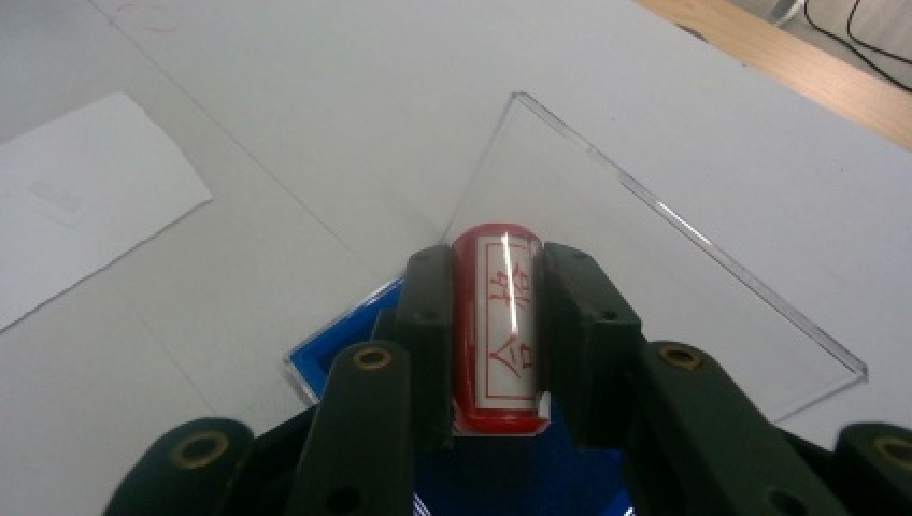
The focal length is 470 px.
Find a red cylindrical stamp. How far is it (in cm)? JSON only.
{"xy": [500, 323], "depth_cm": 8.8}
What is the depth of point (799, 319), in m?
0.236
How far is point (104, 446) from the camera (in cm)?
18.6
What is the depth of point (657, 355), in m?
0.071
